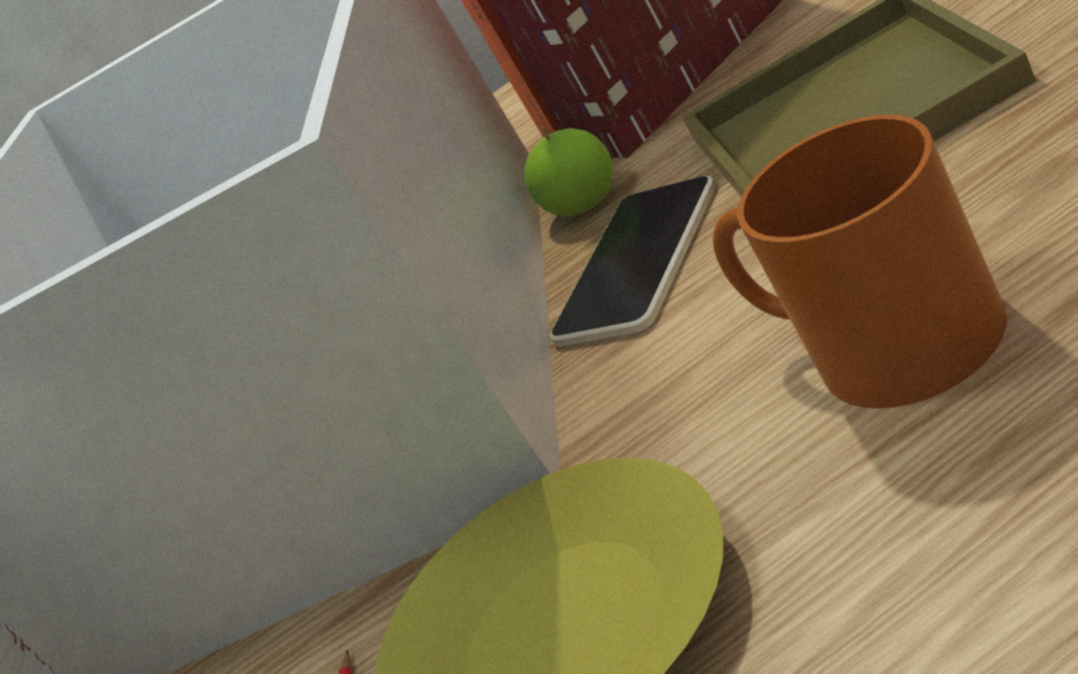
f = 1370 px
Q1. Straight-line distance, the mug at pixel column 872, row 274 to the tray at pixel column 861, row 81?
A1. 32.8 cm

Q2. Straight-line distance, the phone at pixel column 633, row 263 to the point at column 140, row 330?
A2. 30.6 cm

Q3. Straight-line distance, the point at column 867, row 156 to the point at column 136, row 179?
A3. 59.2 cm

Q4. Straight-line distance, the point at column 472, row 189 to the point at column 65, row 473?
A4. 28.1 cm

Q5. Straight-line distance, the point at column 130, row 131 to the point at column 367, row 659?
A5. 49.9 cm

Q6. From the camera, how far is the point at column 472, row 189?
A6. 80.7 cm

Q7. depth check: the point at column 130, row 131 vs the tray at pixel column 861, row 81, which is farther
A7. the point at column 130, row 131

Q8. Is the phone at pixel column 633, row 263 less than 200 cm away from where the picture was taken? Write 1 for yes and 0 for no.
A8. 1

